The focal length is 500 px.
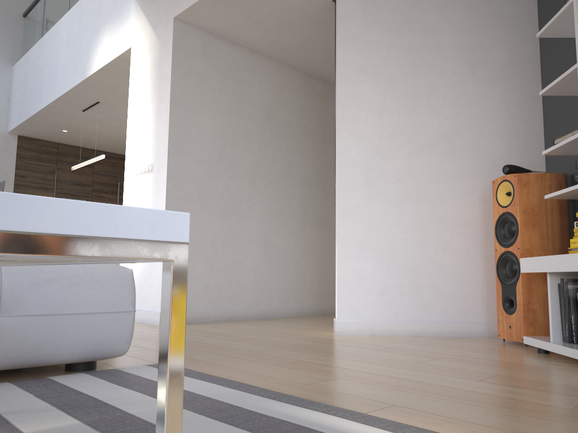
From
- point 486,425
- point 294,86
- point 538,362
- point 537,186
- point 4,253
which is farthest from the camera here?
point 294,86

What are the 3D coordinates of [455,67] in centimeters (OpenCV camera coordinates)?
(118, -106, 355)

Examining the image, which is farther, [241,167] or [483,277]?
[241,167]

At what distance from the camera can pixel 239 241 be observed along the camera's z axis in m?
4.43

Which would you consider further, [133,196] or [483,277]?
[133,196]

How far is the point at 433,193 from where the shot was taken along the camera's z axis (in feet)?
11.3

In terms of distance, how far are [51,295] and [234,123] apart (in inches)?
115

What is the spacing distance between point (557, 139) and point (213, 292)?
2775 mm

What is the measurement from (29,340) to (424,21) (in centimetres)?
321

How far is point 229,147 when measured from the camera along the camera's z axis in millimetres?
4435

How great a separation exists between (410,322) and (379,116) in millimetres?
1431

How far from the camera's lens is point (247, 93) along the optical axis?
4.63 m

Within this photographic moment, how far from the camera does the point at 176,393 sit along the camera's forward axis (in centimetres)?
51

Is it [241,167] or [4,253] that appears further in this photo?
[241,167]

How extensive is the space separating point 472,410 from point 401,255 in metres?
1.98

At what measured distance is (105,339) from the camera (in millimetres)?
1942

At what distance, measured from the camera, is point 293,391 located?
1668 mm

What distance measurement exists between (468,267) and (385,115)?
1190mm

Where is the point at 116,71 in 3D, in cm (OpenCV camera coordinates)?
(-180, -152, 524)

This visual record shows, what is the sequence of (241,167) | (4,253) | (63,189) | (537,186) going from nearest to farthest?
(4,253), (537,186), (241,167), (63,189)

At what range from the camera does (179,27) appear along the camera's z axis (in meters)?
4.17

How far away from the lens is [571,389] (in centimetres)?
175

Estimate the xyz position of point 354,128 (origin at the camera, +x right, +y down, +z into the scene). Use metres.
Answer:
(0.46, -0.62, 3.51)
